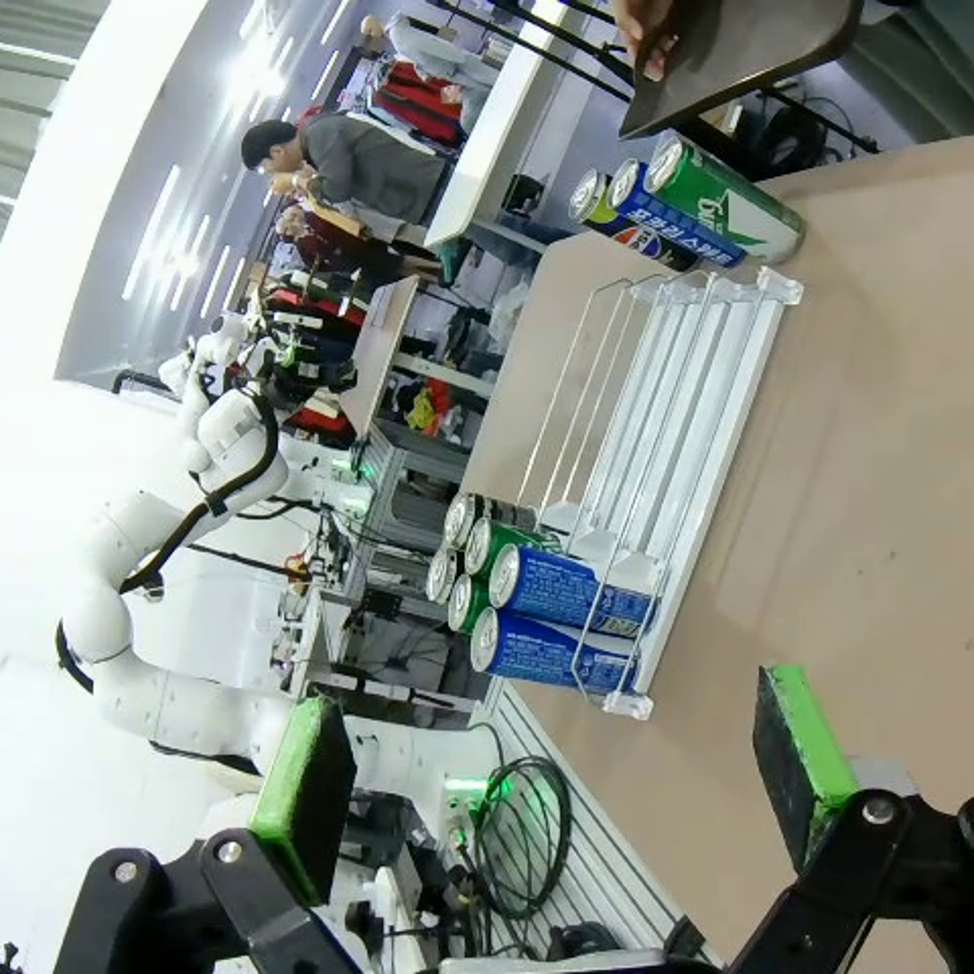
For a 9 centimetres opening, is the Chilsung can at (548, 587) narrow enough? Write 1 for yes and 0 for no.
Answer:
1
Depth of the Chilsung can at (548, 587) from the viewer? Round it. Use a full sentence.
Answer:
The Chilsung can at (548, 587) sits 56 centimetres from the camera.
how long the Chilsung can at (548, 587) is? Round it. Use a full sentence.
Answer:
Judging from the image, the Chilsung can at (548, 587) is about 14 centimetres long.
